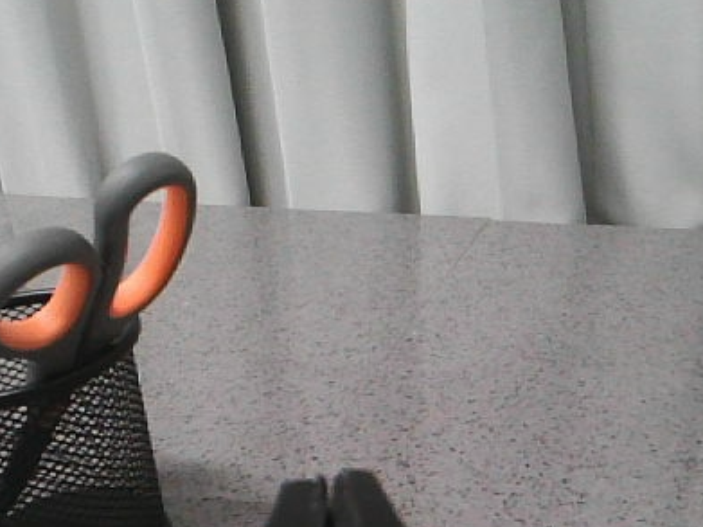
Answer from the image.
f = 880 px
whats closer to the camera the spot at column 389, row 159 or the spot at column 608, row 376 The nearer one is the spot at column 608, row 376.
What's the camera depth reading for the spot at column 308, row 322? Its depth is about 535 millimetres.
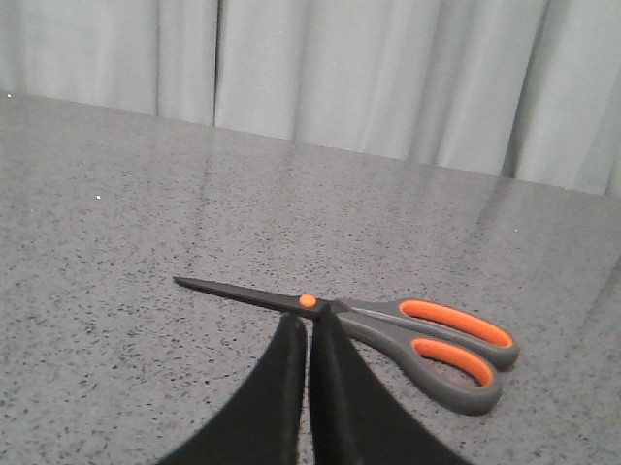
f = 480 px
whats closer to the camera the spot at column 375, row 213 or the spot at column 409, row 124 The nearer one is the spot at column 375, row 213.
What's the camera depth reading for the spot at column 577, row 151? Its depth is about 643 millimetres.
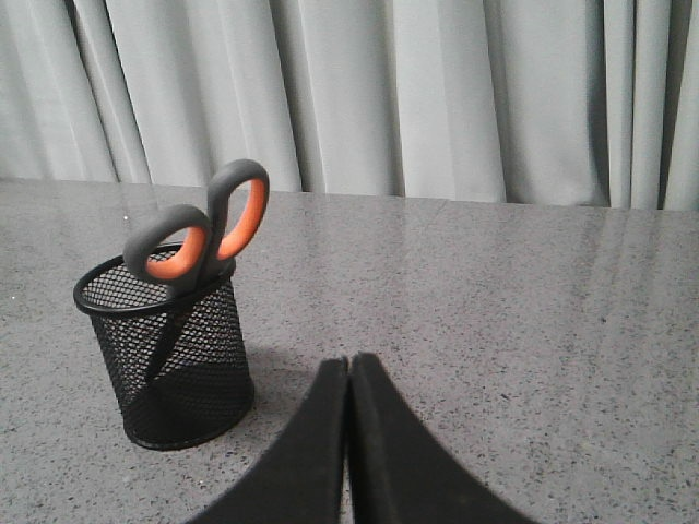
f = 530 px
whats closer to the camera the spot at column 43, row 269 or the spot at column 140, row 21 The nearer one is the spot at column 43, row 269.
What's the camera depth reading for the spot at column 428, row 99? Its depth is about 651 millimetres.
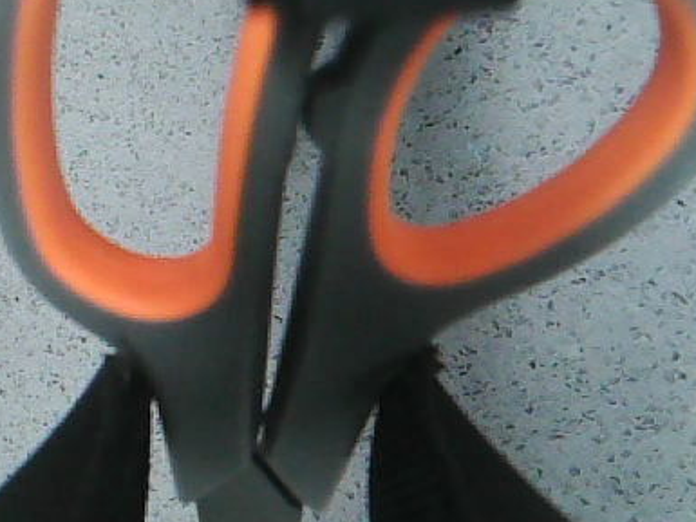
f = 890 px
whats closer to the camera the spot at column 673, row 410 or the spot at column 107, row 499 The nearer one is the spot at column 107, row 499.
What's the camera depth reading for the spot at column 561, row 468? Its depth is about 289 millimetres.
